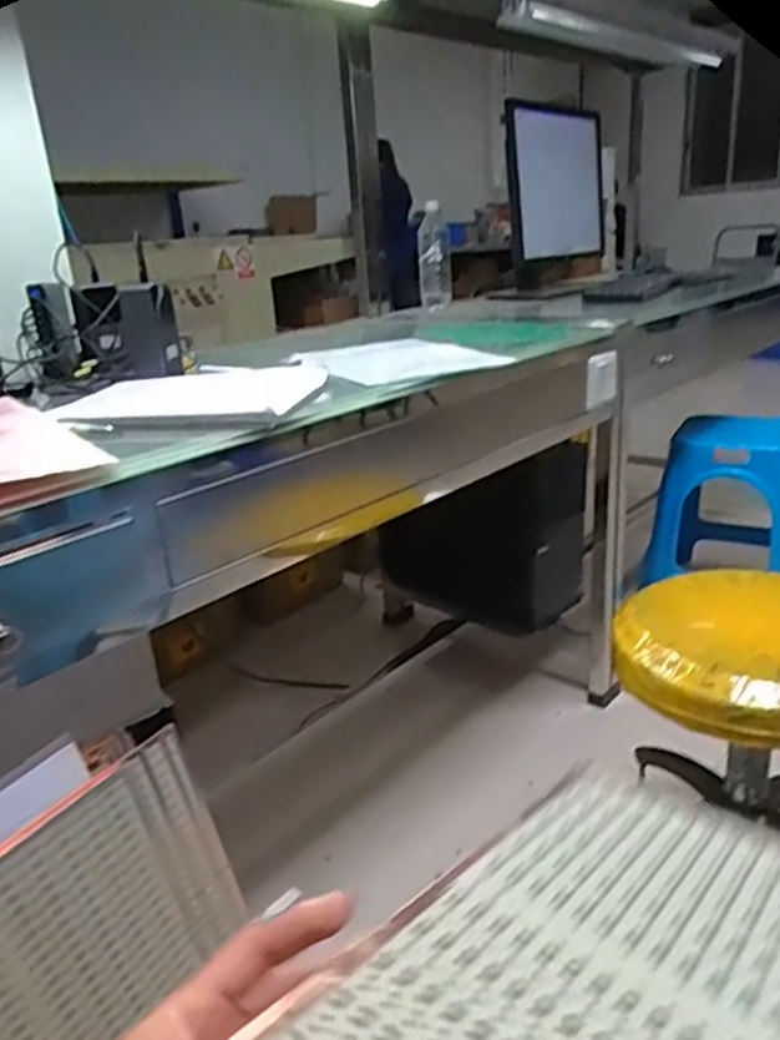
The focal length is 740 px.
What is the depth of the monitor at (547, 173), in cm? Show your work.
Edge pixels: (548, 104), (557, 260)
Actual size ~ 37.6 cm
Size in pixels = sqrt((557 - 548)**2 + (260 - 104)**2) = 156 px
Depth = focal length * actual size / size in pixels = 740 * 37.6 / 156 = 178.4 cm
